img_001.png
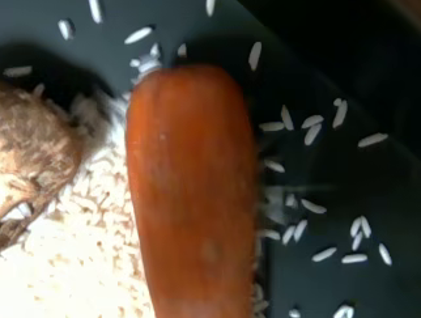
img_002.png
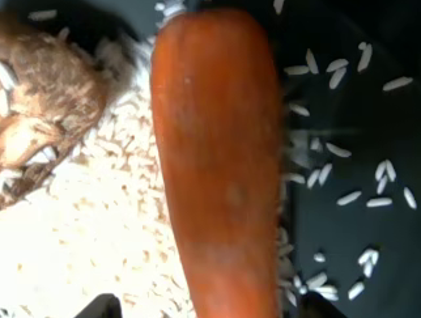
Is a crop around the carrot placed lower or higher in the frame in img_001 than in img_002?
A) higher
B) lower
B
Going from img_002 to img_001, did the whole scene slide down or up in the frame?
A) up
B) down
B
